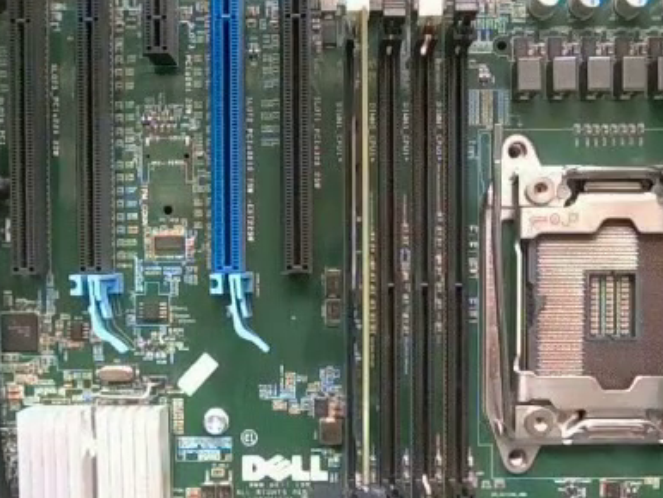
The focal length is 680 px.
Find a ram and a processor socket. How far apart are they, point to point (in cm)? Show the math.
Ram: pixel (359, 299), depth ≈ 20.6 cm
Processor socket: pixel (612, 299), depth ≈ 20.5 cm
Gap across the image ≈ 7.7 cm
Depth gap = 20.6 - 20.5 = 0.1 cm
Total distance = √(gap across the image² + depth gap²) = √(7.7² + 0.1²) = 7.7 cm
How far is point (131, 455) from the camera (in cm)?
20.1
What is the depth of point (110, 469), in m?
0.20
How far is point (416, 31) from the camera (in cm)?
19.7
